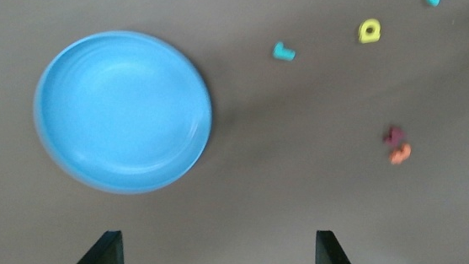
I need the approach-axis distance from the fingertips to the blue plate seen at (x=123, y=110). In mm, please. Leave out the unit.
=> 239
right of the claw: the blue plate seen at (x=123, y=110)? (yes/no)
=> No.
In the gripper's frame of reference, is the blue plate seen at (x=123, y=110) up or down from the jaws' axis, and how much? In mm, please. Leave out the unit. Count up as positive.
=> 45
